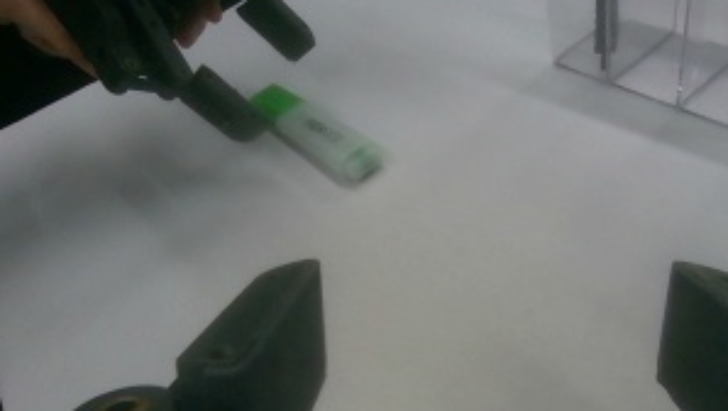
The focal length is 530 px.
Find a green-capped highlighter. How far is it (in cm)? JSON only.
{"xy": [343, 152], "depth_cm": 27.6}
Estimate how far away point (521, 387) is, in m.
0.187
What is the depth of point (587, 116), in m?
0.272
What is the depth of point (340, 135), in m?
0.286
